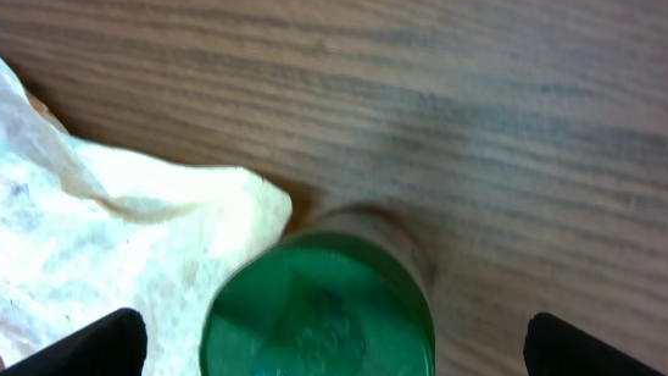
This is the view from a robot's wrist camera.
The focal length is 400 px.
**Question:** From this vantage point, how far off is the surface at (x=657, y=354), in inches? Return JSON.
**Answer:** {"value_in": 6.3}

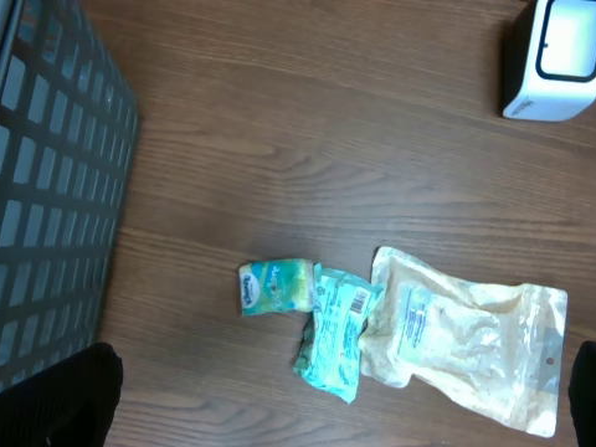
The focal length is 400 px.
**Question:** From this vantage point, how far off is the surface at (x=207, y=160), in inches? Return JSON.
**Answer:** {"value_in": 17.9}

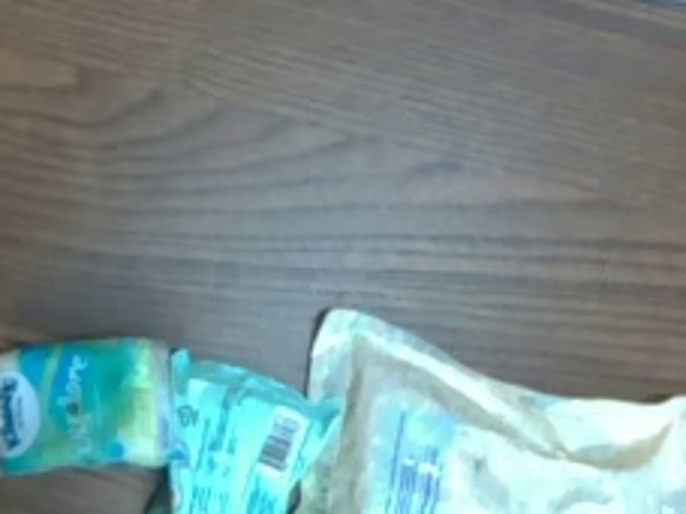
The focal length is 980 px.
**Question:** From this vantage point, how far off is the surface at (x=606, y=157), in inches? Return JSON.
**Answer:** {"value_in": 19.5}

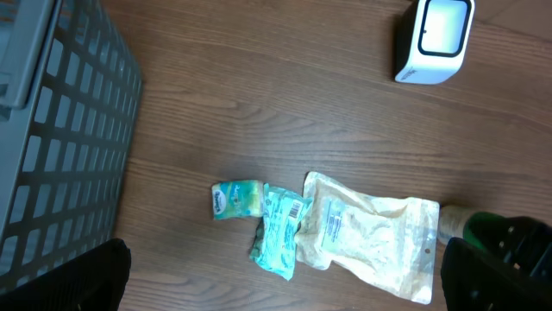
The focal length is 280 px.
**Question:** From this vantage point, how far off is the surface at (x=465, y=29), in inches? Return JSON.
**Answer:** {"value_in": 16.5}

